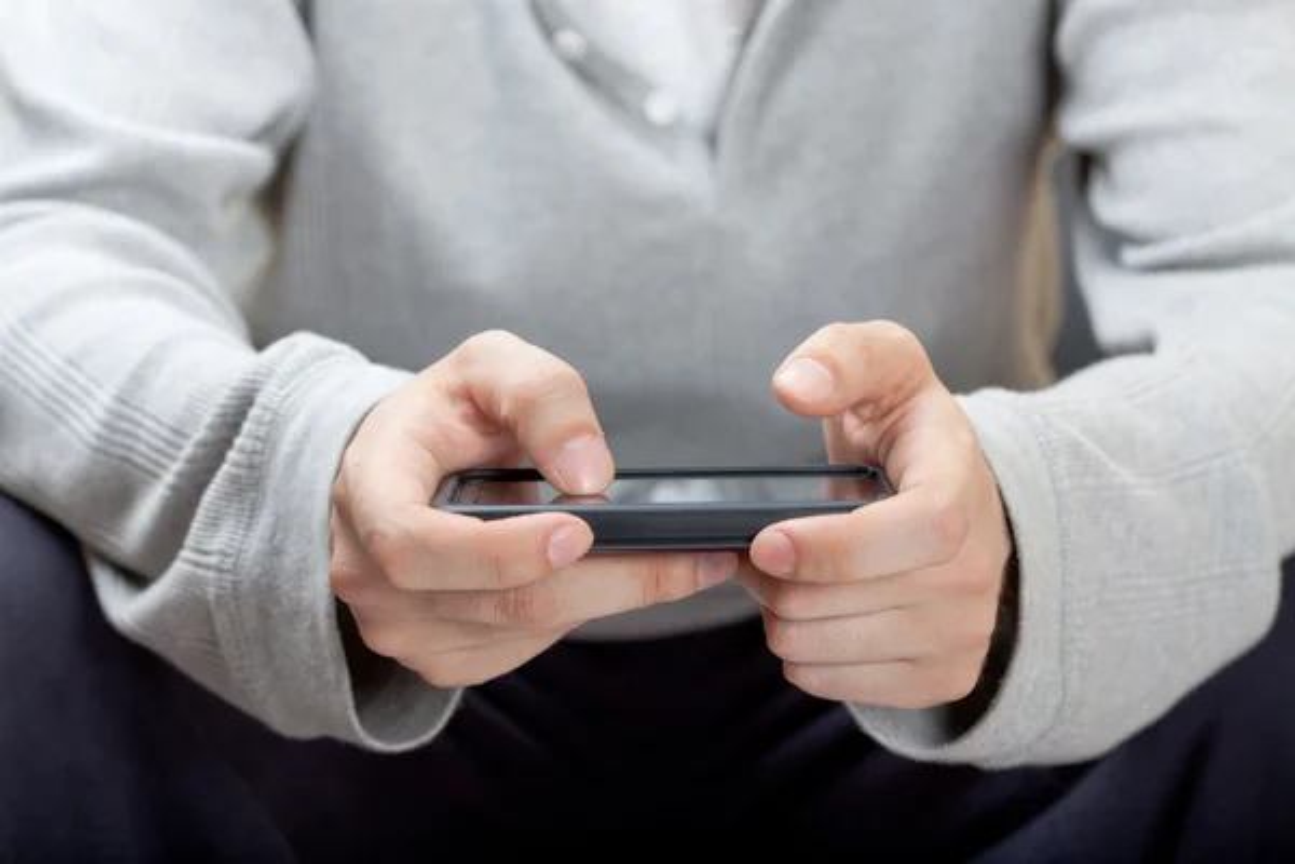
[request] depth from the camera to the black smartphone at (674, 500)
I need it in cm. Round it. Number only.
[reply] 51
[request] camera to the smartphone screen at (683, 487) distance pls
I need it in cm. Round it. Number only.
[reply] 57
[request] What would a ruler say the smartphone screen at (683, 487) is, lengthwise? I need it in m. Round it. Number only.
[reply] 0.12
